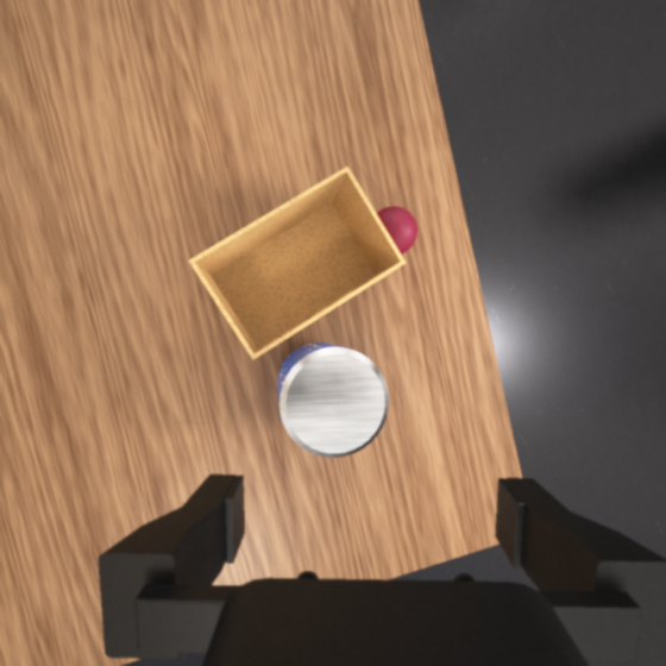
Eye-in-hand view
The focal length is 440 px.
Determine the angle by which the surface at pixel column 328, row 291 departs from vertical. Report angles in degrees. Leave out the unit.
90

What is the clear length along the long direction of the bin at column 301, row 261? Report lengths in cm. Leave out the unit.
12.6

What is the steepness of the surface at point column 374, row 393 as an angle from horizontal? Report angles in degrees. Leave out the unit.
0

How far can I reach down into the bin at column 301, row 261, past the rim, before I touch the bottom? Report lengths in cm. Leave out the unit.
8.0

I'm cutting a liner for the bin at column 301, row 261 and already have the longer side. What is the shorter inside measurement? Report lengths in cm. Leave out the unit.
7.6

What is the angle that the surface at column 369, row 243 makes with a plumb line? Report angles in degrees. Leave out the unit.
0

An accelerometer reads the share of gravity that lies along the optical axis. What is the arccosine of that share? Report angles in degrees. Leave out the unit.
8

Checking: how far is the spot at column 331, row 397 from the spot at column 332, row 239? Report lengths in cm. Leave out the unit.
16.6

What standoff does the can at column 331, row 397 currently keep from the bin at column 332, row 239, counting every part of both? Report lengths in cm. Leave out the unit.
1.6

